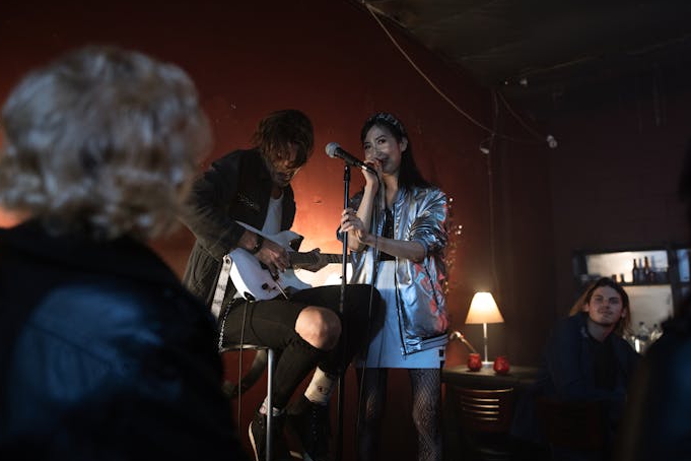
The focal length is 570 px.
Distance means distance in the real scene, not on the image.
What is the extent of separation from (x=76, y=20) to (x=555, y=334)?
9.41 feet

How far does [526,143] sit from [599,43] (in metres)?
1.62

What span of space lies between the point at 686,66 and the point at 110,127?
20.6ft

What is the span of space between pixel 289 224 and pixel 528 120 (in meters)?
5.05

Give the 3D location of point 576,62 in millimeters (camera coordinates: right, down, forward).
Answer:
(2202, -1599, 5528)

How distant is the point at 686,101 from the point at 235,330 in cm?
626

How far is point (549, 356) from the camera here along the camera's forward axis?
323cm

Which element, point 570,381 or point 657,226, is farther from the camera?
point 657,226

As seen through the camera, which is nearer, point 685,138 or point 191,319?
point 191,319

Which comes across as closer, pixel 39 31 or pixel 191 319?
pixel 191 319

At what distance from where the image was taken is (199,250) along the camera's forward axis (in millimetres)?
2102

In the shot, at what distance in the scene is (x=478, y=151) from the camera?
18.0 ft

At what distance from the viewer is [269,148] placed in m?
2.33

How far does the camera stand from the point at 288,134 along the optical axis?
234 cm

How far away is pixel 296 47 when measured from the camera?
3401mm

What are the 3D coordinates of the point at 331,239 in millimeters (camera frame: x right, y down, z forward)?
(-87, 53, 3491)

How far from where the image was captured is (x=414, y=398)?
2364 millimetres

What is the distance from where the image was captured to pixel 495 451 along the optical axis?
12.5 ft

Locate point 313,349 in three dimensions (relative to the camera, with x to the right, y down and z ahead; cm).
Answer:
(-11, 41, 198)

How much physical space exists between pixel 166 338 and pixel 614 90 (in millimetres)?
6630

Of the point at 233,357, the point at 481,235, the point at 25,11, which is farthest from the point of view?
the point at 481,235

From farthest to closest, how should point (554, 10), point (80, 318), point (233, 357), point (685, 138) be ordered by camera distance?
point (685, 138) → point (554, 10) → point (233, 357) → point (80, 318)

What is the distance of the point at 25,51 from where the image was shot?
84.2 inches
